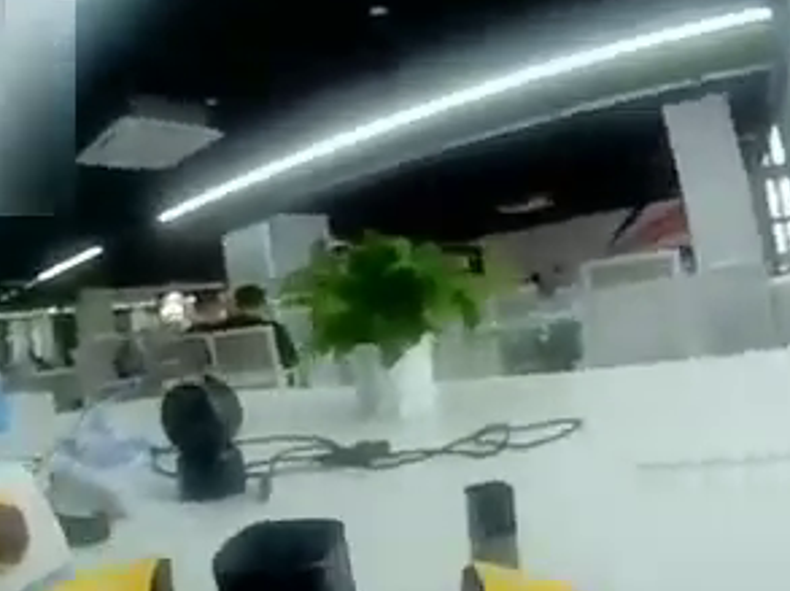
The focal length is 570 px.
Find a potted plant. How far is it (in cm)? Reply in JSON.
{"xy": [376, 292], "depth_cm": 90.5}
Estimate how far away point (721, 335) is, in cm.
110.9
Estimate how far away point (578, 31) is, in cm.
326.8
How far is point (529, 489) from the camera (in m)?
0.484
